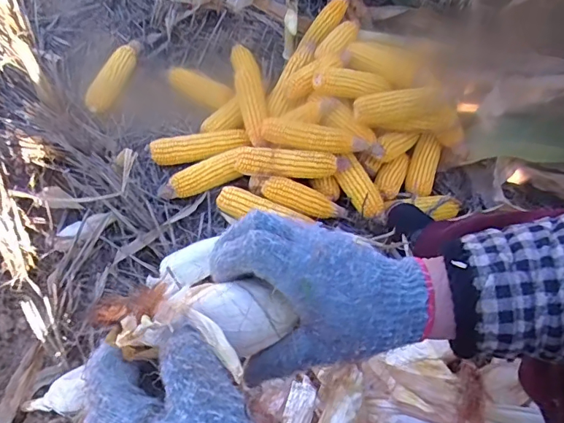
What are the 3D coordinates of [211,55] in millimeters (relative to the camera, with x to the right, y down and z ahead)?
(-188, -414, 1262)

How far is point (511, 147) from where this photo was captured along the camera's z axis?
1053mm

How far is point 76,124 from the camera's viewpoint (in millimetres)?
1089

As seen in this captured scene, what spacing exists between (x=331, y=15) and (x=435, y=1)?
256mm

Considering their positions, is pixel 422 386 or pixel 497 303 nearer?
pixel 497 303

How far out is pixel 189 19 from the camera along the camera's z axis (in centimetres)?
124.7

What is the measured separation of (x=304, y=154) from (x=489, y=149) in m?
0.44

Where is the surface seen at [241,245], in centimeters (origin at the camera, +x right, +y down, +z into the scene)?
(-2.7, 2.2, 31.4)

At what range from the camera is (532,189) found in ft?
3.30

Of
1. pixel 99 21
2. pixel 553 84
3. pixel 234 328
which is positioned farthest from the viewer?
pixel 99 21

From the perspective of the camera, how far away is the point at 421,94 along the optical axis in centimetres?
101.0

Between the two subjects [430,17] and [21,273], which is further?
[430,17]

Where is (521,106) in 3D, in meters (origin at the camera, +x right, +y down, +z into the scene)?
(0.488, -0.215, 0.968)

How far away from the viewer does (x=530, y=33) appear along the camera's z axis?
3.788ft

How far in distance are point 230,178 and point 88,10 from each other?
31.41 inches

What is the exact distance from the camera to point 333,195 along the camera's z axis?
3.137 ft

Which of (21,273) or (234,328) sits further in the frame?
(21,273)

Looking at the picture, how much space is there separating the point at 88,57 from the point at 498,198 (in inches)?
41.48

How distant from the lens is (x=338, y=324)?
0.32 metres

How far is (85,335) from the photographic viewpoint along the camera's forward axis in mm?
790

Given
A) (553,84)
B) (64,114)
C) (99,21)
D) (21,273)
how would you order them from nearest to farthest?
1. (21,273)
2. (553,84)
3. (64,114)
4. (99,21)

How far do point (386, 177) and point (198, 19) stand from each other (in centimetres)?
66.9

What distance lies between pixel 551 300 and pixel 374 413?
0.34 m
